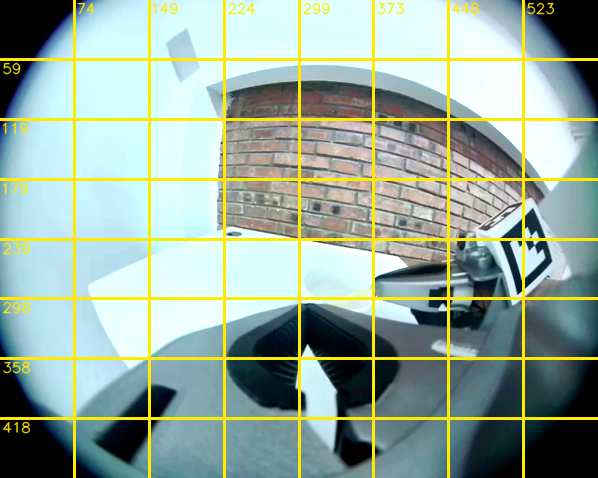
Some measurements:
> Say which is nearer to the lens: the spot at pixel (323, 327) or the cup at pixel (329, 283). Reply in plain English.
The spot at pixel (323, 327) sits closer.
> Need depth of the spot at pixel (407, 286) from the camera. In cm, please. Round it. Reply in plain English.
Its depth is about 12 centimetres.
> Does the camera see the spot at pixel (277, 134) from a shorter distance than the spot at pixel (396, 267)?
no
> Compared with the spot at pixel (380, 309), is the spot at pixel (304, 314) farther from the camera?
no
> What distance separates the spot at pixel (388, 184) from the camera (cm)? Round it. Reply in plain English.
It's about 47 centimetres away.
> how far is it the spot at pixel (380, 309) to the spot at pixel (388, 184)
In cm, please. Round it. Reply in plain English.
Roughly 46 centimetres in a straight line.
